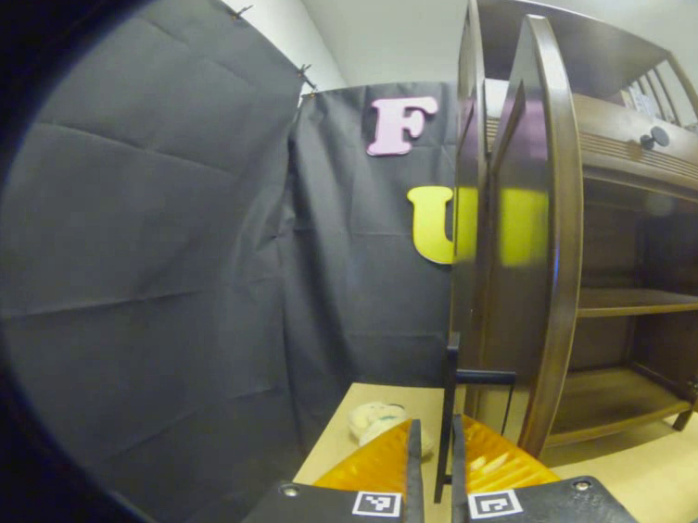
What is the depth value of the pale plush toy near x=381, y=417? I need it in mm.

547 mm

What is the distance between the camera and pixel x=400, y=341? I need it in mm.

990 mm

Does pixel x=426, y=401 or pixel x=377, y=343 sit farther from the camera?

Pixel x=377, y=343

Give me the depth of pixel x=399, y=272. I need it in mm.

994 mm

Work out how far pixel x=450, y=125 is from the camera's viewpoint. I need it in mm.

980 mm

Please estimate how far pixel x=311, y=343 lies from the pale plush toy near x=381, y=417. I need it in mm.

561 mm

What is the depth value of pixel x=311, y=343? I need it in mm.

1071 mm

